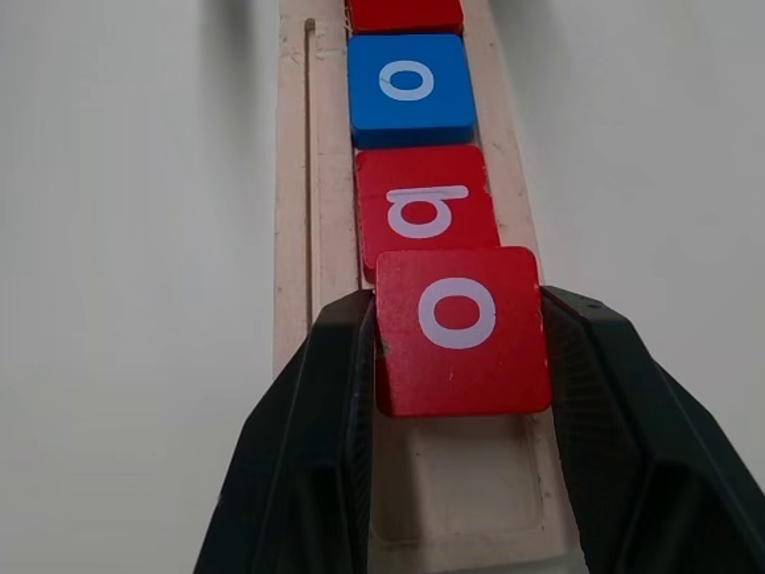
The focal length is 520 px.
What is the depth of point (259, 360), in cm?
12.1
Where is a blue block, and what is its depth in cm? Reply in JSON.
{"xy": [408, 81], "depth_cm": 13.6}
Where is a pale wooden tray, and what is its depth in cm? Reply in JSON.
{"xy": [468, 491], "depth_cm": 10.6}
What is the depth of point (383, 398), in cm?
8.9
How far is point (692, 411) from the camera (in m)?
0.064
